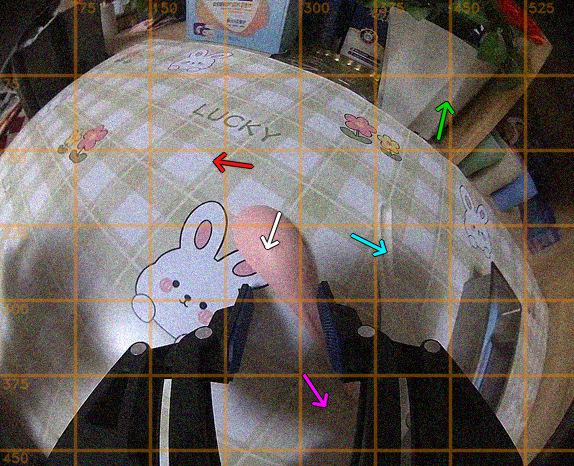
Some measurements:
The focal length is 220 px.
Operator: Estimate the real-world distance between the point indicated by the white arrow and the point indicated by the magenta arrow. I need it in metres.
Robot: 0.11
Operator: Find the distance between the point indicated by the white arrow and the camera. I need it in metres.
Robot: 0.13
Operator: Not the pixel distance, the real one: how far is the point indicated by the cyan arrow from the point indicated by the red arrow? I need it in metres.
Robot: 0.15
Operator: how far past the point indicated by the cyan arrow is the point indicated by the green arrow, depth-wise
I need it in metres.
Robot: 0.04
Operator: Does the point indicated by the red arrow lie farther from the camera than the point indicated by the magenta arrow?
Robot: Yep
